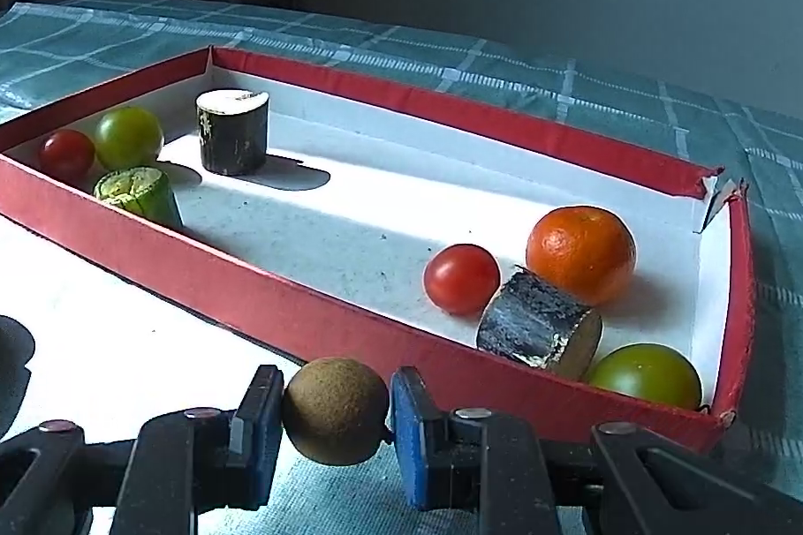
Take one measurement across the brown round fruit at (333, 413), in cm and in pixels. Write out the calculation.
Actual span: about 2.3 cm
Endpoints: (324, 464), (344, 358)
Span in pixels = sqrt((344 - 324)^2 + (464 - 358)^2) = 108 px
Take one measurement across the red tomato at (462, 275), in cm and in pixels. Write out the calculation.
Actual span: about 2.7 cm
Endpoints: (439, 308), (483, 249)
Span in pixels = sqrt((483 - 439)^2 + (308 - 249)^2) = 74 px
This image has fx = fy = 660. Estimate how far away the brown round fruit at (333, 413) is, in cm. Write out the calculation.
Depth = focal length * actual span / span in pixels = 660 * 2.3 / 108 = 14.1 cm
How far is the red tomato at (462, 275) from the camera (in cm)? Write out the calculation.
Depth = focal length * actual span / span in pixels = 660 * 2.7 / 74 = 24.1 cm
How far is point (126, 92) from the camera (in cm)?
35.5
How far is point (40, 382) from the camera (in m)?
0.194
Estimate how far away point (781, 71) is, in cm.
87.1
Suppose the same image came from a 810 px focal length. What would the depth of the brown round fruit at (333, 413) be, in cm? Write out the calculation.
Depth = focal length * actual span / span in pixels = 810 * 2.3 / 108 = 17.2 cm
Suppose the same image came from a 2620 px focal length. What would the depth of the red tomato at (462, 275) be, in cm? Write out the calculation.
Depth = focal length * actual span / span in pixels = 2620 * 2.7 / 74 = 95.6 cm
